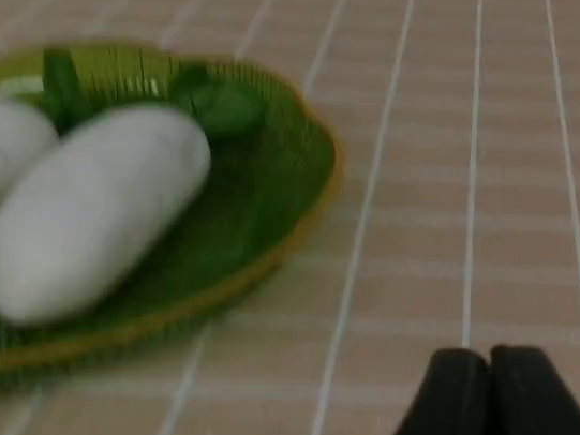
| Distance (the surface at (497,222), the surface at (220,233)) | 4.3 in |
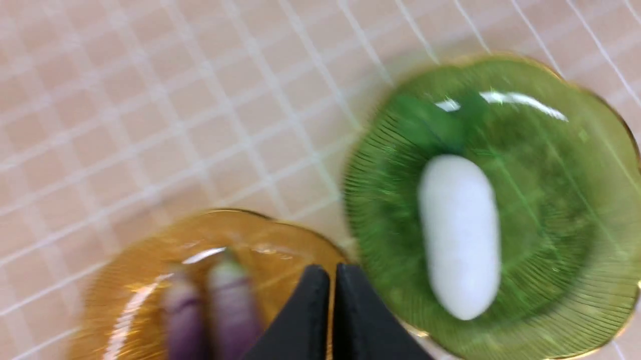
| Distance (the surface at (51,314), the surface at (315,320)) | 14.1 in |
